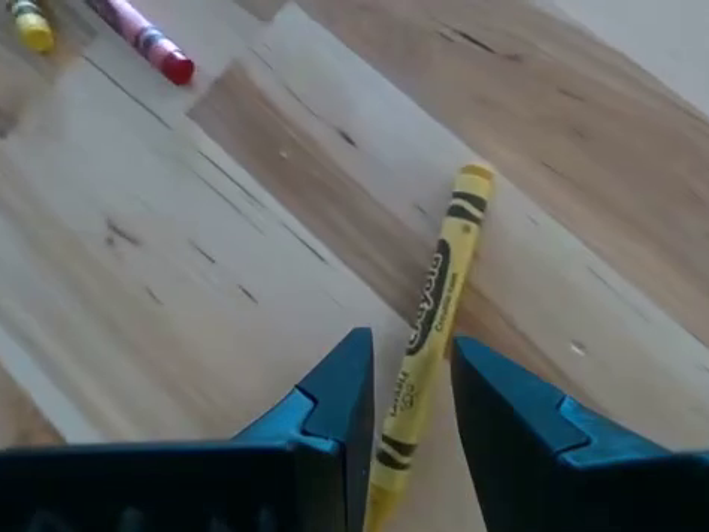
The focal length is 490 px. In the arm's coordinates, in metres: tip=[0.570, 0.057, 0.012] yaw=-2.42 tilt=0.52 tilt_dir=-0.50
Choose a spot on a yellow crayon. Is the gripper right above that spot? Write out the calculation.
Yellow crayon: at (426, 323)
Spot straight below the gripper: (428, 351)
Error right in the picture ≈ 0.000 m
Error up in the picture ≈ 0.007 m
Picture right, in the arm's axes = (cos(yaw), sin(yaw)) = (cos(-2.42), sin(-2.42)) = (-0.751, -0.661)
Picture up, in the arm's axes = (-sin(yaw), cos(yaw)) = (0.661, -0.751)
Move = error right × picture right + error up × picture up = 0.000 × (-0.751, -0.661) + 0.007 × (0.661, -0.751) = (0.005, -0.005) m
Goal = tip + move = (0.570, 0.057) + (0.005, -0.005) = (0.575, 0.052) m
Distance to move = √(0.005² + (-0.005)²) = 0.007 m
Lined up (within 0.02 m)? 0.007 < 0.02, so yes
